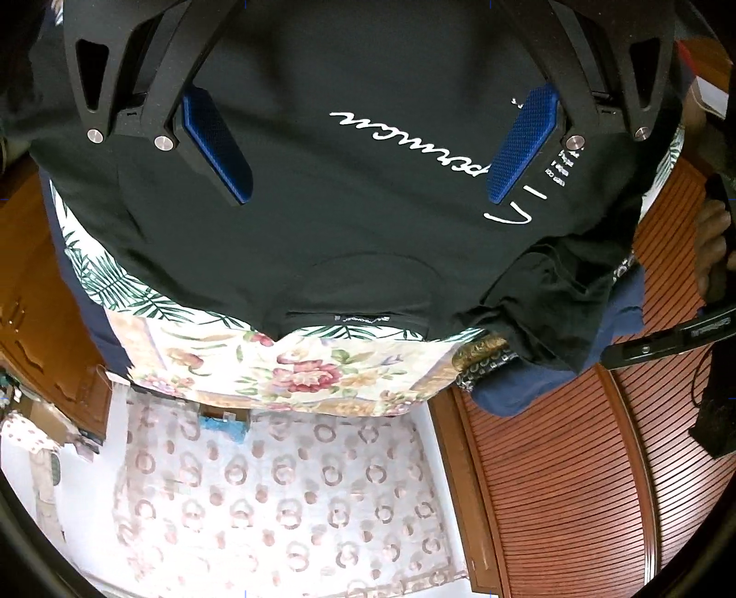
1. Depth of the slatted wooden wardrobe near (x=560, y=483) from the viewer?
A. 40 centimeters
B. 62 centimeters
B
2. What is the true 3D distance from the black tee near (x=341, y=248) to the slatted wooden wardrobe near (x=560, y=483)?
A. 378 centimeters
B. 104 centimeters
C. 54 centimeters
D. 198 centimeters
B
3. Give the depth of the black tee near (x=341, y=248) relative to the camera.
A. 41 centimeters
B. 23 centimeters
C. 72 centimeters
B
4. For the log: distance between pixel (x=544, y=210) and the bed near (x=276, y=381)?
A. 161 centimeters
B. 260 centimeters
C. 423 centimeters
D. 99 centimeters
D
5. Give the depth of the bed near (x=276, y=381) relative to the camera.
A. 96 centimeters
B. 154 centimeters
A
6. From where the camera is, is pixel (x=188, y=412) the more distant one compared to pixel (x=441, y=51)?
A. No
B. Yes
B
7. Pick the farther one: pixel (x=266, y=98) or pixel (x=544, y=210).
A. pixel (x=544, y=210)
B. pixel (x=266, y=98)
A
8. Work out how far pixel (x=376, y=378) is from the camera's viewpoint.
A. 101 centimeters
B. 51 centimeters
A
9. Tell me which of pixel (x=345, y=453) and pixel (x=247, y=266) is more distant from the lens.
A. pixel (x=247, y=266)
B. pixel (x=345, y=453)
B
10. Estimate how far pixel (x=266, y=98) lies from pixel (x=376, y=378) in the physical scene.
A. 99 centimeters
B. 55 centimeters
A
